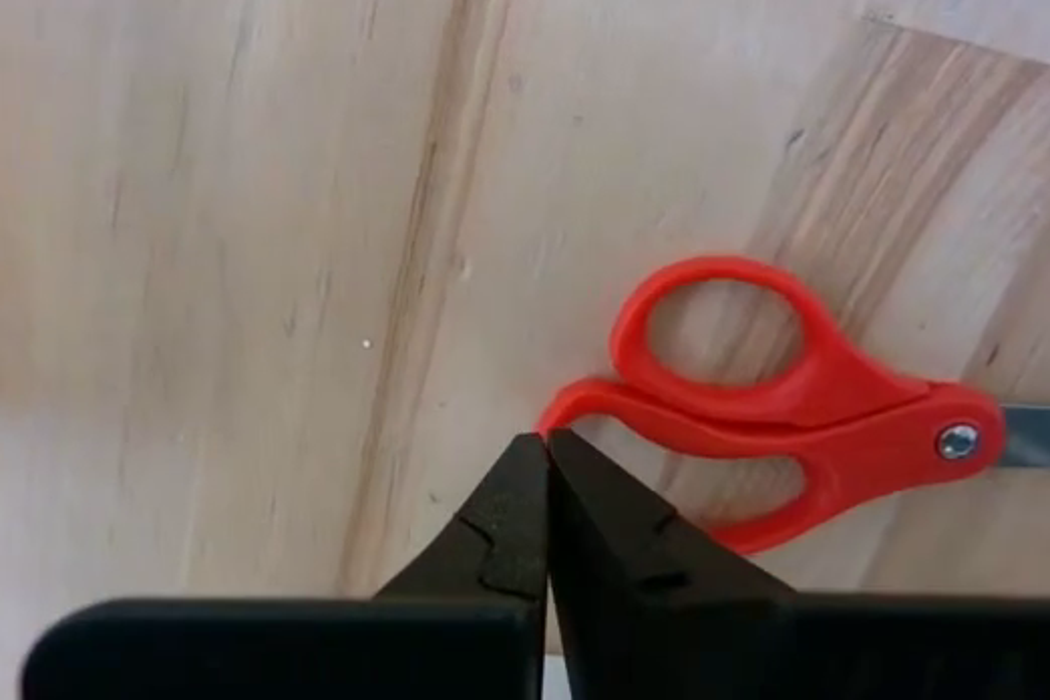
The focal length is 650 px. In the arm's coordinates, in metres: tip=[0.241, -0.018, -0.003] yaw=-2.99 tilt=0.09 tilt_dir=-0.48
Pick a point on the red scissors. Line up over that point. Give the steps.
Red scissors: at (884, 431)
Going straight down, the gripper lands at: (540, 424)
Error right in the image ≈ 0.058 m
Error up in the image ≈ 0.003 m
Image right, in the arm's axes = (cos(yaw), sin(yaw)) = (cos(-2.99), sin(-2.99)) = (-0.989, -0.151)
Image up, in the arm's axes = (-sin(yaw), cos(yaw)) = (0.151, -0.989)
Move = error right × image right + error up × image up = 0.058 × (-0.989, -0.151) + 0.003 × (0.151, -0.989) = (-0.057, -0.012) m
Target = tip + move = (0.241, -0.018) + (-0.057, -0.012) = (0.184, -0.030) m
Distance to move = √((-0.057)² + (-0.012)²) = 0.058 m
Lined up before moving (within 0.02 m)? 0.058 ≥ 0.02, so no
